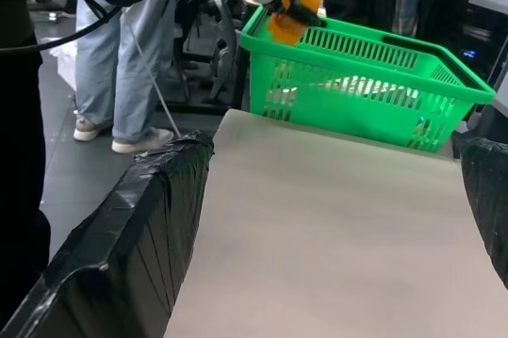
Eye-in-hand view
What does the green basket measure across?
0.357 meters.
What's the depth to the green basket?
0.578 meters.
